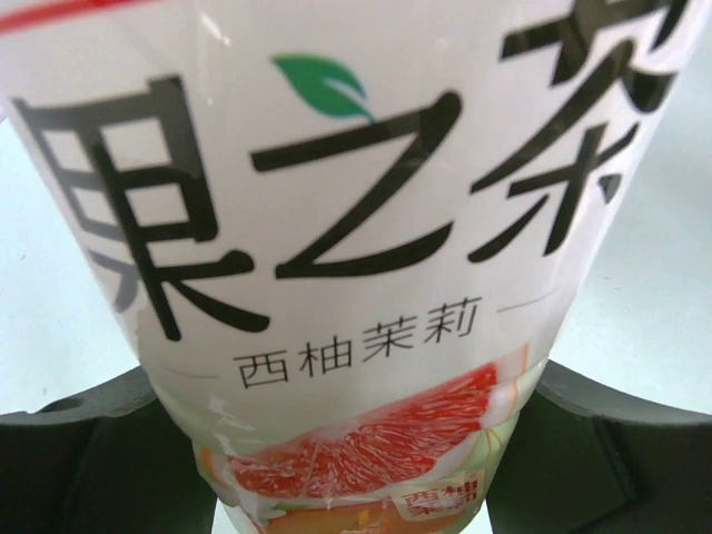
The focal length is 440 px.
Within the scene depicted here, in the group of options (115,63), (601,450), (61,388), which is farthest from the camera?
(61,388)

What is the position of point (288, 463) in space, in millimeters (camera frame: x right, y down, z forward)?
(-12, 33, 74)

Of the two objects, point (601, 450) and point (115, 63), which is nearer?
point (115, 63)

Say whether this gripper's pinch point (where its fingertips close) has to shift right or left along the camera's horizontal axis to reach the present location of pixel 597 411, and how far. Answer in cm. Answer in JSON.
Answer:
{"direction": "right", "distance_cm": 3.9}

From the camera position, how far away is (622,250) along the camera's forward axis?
0.33 meters

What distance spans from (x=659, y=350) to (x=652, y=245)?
7.8cm

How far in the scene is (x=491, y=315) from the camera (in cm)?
6.3

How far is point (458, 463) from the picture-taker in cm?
8.0

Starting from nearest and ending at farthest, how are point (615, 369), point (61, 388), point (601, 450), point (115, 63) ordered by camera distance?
point (115, 63)
point (601, 450)
point (615, 369)
point (61, 388)

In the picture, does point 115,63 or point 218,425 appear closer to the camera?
point 115,63

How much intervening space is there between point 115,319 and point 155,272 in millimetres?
481

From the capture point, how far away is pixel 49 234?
521mm

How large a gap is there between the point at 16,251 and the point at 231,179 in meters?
0.64

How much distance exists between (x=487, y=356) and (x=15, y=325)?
0.62 metres

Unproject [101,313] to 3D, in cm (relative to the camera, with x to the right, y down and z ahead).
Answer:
(-28.3, 4.7, 47.3)

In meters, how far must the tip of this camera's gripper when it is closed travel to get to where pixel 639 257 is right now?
0.28

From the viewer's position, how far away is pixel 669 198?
0.32 meters

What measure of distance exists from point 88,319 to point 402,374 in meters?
0.52

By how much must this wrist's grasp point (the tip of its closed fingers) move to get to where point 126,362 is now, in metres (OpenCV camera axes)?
(-0.242, 0.078, 0.301)

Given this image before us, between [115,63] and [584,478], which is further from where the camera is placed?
[584,478]

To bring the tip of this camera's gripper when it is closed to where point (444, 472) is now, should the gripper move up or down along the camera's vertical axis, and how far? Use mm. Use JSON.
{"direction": "down", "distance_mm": 20}

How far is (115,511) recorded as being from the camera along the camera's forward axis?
2.82 inches

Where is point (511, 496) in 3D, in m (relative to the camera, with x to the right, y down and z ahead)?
(0.035, 0.052, 0.100)

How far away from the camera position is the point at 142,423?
7.7 centimetres

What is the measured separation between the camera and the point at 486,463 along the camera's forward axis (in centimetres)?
8.5

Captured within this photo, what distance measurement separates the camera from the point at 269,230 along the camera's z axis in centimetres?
5.0
